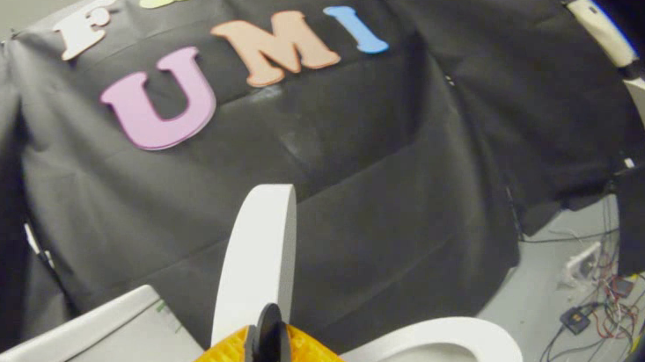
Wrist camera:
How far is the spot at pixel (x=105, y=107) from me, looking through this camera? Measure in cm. Approximately 61.4 cm.
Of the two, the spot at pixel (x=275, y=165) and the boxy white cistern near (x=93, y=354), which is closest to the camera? The boxy white cistern near (x=93, y=354) is nearer.
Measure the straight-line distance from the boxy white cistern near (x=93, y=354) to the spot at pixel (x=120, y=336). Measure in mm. Around 55 mm.
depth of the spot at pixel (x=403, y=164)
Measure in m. Approximately 0.862 m.
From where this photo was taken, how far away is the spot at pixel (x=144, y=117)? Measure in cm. 63.9 cm, roughly.
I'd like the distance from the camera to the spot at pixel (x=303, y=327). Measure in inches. Roughly 24.8 in from the viewpoint.
